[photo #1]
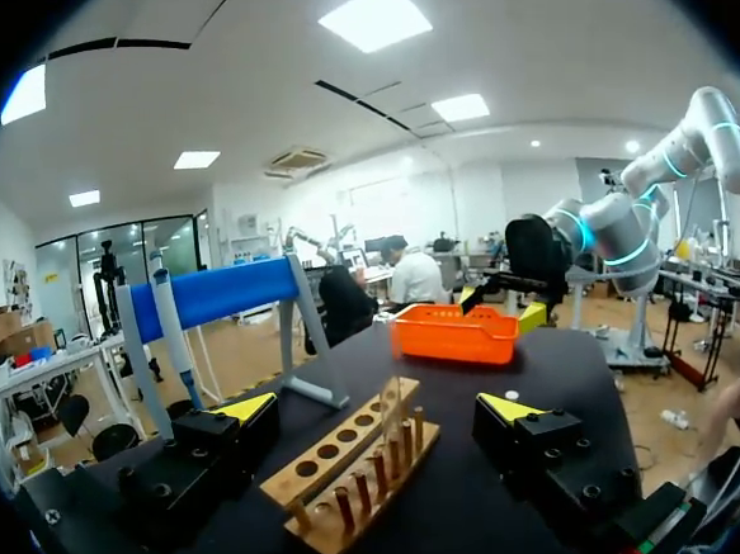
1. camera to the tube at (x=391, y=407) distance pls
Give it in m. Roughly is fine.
about 0.3 metres
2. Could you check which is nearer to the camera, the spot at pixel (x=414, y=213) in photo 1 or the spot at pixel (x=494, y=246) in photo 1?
the spot at pixel (x=494, y=246) in photo 1
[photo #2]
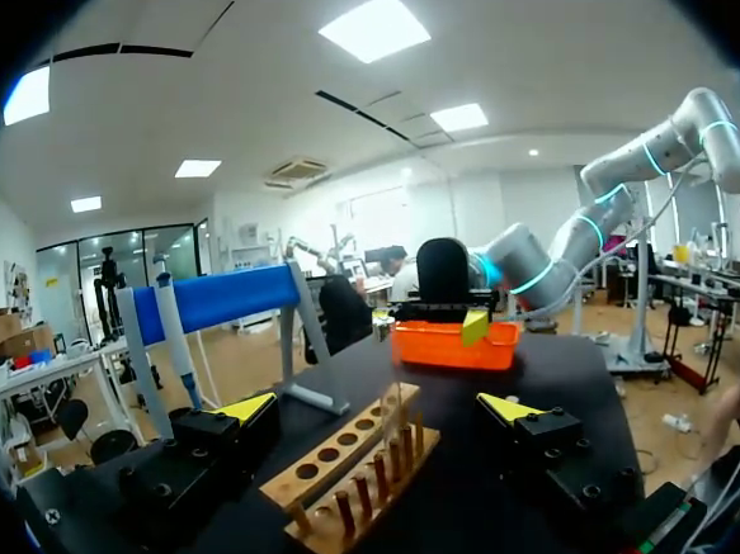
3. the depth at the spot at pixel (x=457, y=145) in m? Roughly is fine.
about 3.5 metres
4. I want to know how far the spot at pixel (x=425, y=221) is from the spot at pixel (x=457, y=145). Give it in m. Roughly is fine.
about 2.2 metres
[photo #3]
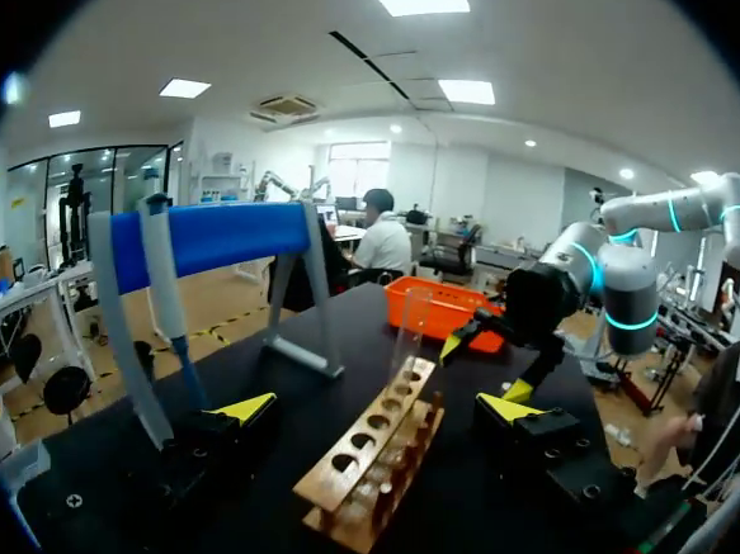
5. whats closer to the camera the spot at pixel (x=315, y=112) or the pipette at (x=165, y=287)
the pipette at (x=165, y=287)
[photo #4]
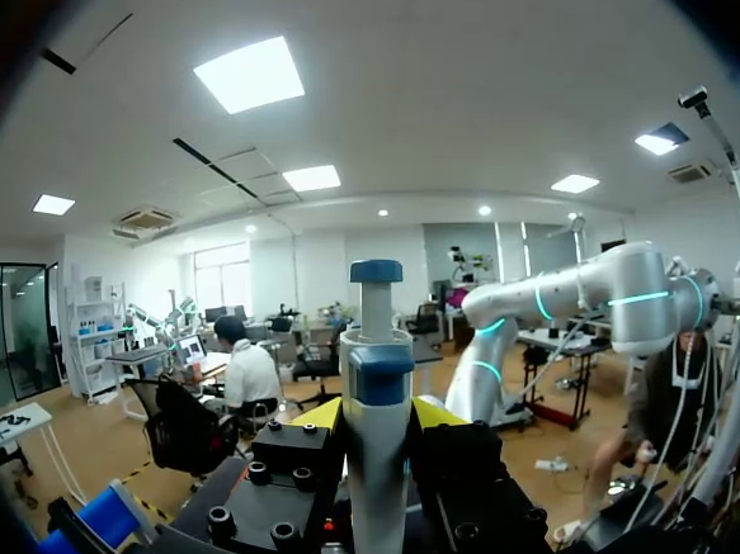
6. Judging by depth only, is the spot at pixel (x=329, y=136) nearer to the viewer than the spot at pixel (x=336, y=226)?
yes
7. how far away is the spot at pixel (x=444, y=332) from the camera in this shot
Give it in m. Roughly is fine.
about 4.9 metres
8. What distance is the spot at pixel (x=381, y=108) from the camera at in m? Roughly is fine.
about 1.8 metres
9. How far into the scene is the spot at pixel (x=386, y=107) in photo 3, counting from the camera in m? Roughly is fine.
about 3.5 metres
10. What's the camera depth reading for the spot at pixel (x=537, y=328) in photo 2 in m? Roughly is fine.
about 2.0 metres
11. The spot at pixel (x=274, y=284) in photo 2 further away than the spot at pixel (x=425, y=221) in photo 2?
no
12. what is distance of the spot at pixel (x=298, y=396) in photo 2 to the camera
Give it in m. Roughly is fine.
about 0.5 metres
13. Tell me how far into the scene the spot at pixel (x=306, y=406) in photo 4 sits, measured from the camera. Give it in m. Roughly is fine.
about 2.7 metres
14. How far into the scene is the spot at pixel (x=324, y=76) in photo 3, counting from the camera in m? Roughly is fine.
about 2.6 metres
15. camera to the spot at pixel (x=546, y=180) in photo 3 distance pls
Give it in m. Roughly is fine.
about 4.2 metres
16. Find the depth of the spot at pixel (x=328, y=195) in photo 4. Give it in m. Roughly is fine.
about 3.7 metres
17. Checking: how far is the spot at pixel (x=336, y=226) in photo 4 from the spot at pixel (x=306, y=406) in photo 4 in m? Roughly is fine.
about 3.4 metres
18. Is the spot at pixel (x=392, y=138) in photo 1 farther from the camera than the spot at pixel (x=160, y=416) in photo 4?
yes
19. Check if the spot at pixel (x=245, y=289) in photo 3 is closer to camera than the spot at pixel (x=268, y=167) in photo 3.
yes
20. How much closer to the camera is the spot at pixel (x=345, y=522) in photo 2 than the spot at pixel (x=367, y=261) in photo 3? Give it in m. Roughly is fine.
1.7 metres
